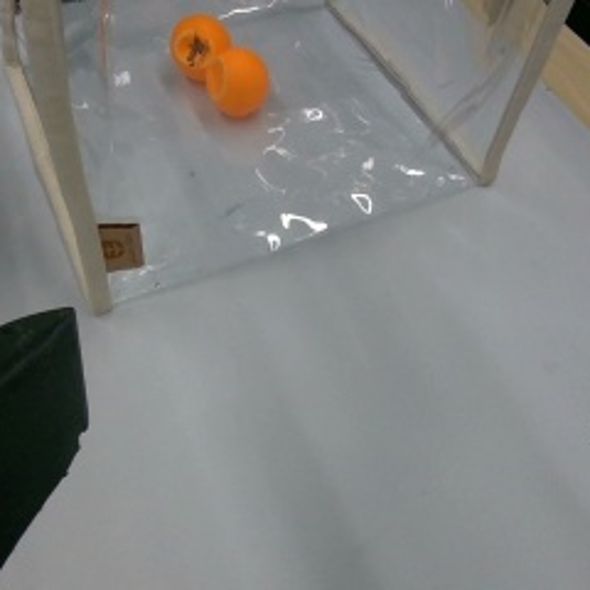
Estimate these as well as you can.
* **required jaw opening for the orange ball located at [237, 70]:** 3.7 cm
* **the orange ball located at [237, 70] observed depth:** 33.1 cm
